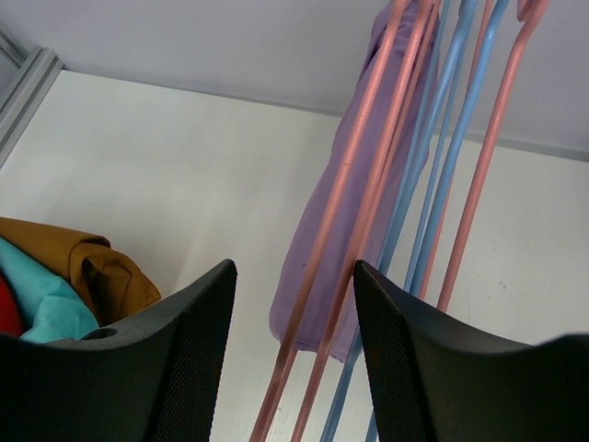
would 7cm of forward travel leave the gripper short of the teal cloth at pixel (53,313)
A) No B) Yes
A)

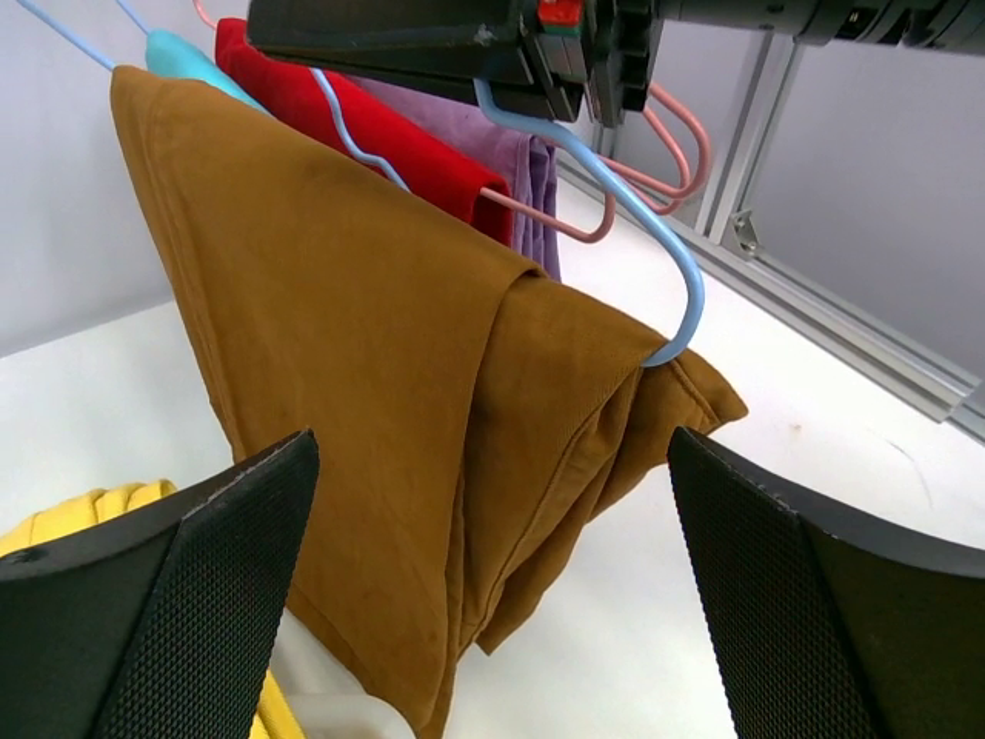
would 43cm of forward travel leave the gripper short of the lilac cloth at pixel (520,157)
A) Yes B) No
B)

